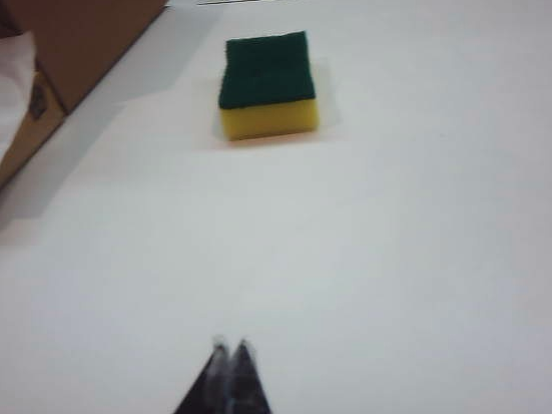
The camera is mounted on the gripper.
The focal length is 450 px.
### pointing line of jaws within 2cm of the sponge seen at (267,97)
Nope.

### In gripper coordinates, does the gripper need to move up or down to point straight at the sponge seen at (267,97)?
It's down in the gripper's frame.

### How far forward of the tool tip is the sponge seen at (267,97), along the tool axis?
Around 23.6cm to go.

